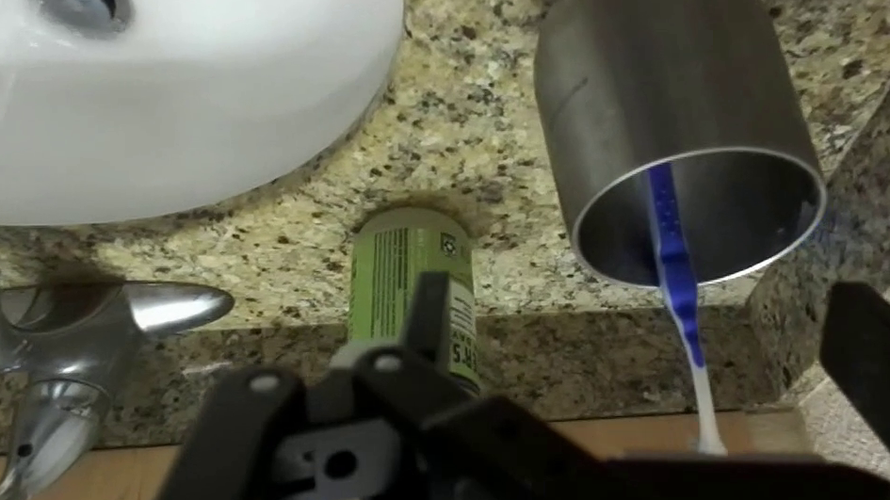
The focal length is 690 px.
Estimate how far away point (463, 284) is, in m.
0.380
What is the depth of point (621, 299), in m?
0.510
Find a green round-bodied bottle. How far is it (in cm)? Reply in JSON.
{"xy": [385, 275], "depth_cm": 36.3}
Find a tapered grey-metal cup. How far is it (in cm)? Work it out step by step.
Position in the image: (658, 58)
Edge pixels: (547, 150), (791, 82)
Size in the image = √((791 - 547)² + (150 - 82)²) = 253 px
Real size ≈ 8.6 cm
Distance from the camera = focal length · real size / size in the image = 690 · 8.6 / 253 = 23.5 cm
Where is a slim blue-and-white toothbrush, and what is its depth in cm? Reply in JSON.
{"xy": [676, 256], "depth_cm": 24.7}
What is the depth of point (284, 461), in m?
0.101
